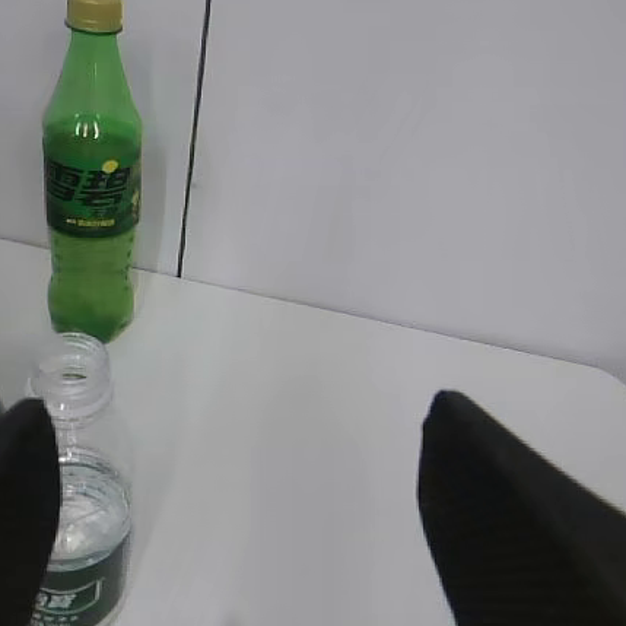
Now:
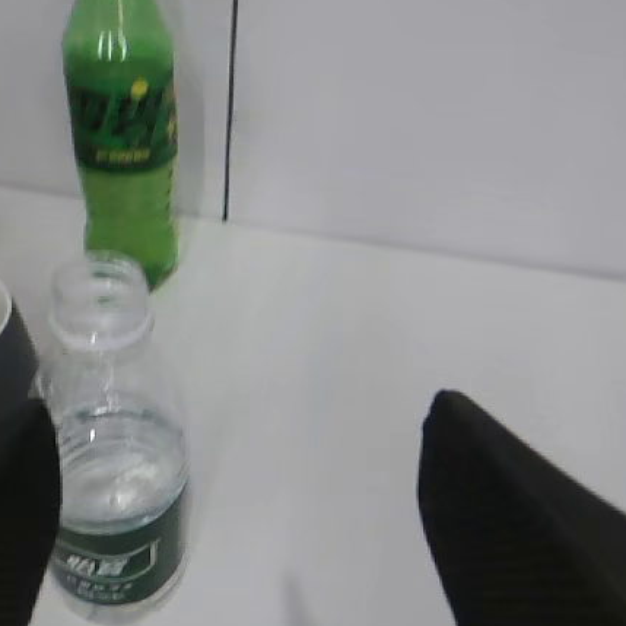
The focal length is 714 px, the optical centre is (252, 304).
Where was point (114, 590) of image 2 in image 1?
[61, 621]
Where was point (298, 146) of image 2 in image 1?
[251, 216]
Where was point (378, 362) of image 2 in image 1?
[311, 418]
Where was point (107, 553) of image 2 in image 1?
[57, 588]
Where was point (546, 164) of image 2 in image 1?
[468, 246]
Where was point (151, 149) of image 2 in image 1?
[116, 218]
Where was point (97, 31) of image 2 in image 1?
[74, 111]
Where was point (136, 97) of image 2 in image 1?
[106, 173]
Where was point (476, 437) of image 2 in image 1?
on the gripper
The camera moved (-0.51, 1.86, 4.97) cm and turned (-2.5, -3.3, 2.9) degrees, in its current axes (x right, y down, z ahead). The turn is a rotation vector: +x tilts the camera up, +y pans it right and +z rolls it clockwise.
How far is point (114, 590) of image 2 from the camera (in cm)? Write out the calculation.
Same point in image 1: (61, 621)
Lens distortion: small
With the camera's turn undone = (61, 621) rotated by (2.5, 3.3, -2.9) degrees = (122, 589)
Shift in x = 122 - 114 = 8 px, too small to triangulate
Depth by eye ≈ 26.5 cm
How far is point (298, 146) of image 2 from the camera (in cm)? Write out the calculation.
Same point in image 1: (251, 216)
Lens distortion: small
With the camera's turn undone = (251, 216) rotated by (2.5, 3.3, -2.9) degrees = (287, 183)
Shift in y = 183 - 146 = 37 px
Pixels from centre = 183 - 304 = -121 px
Depth = (focal length · move down - pixels from centre · move ahead) / shift = (714 · 1.86 - (-121) · 4.97) / 37 = (1328.04 - (-601.37)) / 37 = 1929.41 / 37 = 52.1 cm
